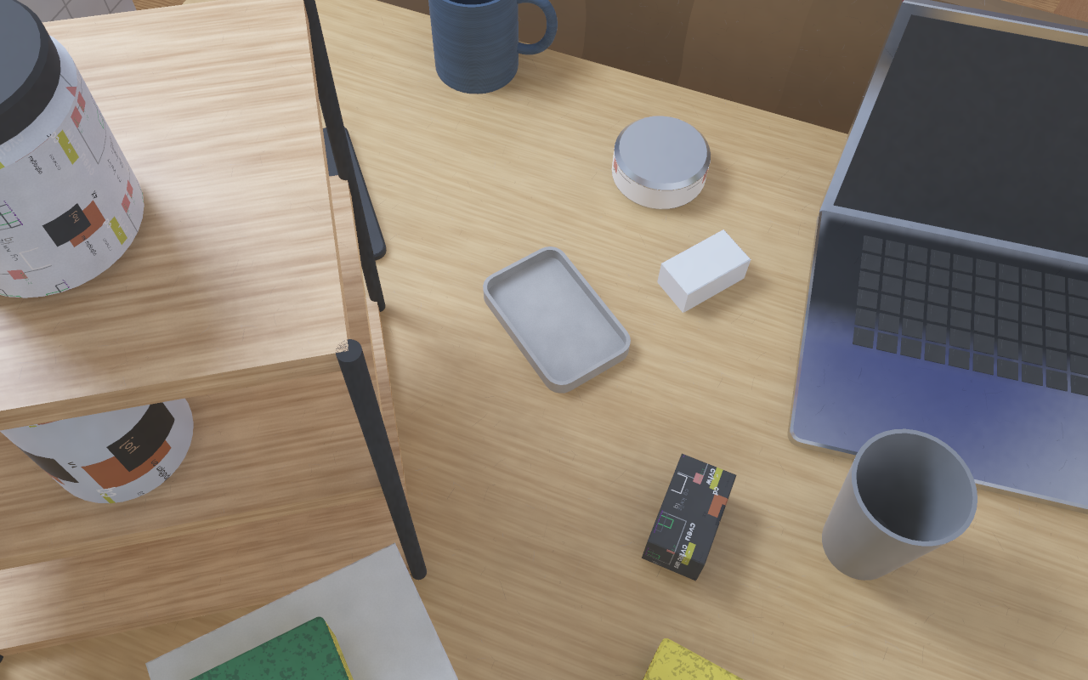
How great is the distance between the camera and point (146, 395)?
15.98 inches

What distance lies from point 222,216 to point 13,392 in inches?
4.54

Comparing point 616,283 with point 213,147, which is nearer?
point 213,147

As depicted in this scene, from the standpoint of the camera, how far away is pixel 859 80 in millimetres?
926

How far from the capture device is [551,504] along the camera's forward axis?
71.5 centimetres

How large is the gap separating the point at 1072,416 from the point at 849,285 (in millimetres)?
195

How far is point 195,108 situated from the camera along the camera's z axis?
1.561 ft

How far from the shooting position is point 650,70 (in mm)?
1011

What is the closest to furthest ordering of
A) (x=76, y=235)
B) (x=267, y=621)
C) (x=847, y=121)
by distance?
(x=76, y=235) < (x=267, y=621) < (x=847, y=121)

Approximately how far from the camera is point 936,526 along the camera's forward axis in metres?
0.64

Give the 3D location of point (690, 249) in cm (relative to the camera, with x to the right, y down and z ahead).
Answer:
(12.1, -7.5, 79.8)

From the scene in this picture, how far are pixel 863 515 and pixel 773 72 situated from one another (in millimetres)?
516

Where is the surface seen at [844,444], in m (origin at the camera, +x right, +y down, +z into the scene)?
(0.228, 0.079, 0.731)

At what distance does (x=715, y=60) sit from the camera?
0.97 m

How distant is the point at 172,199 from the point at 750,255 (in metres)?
0.52

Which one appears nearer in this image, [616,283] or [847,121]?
[616,283]

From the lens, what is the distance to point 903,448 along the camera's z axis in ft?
2.10
